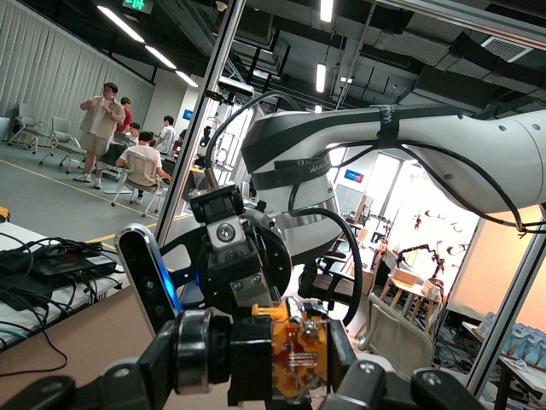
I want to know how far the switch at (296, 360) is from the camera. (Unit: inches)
5.2
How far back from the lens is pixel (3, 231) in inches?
45.9
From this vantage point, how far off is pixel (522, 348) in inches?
75.3
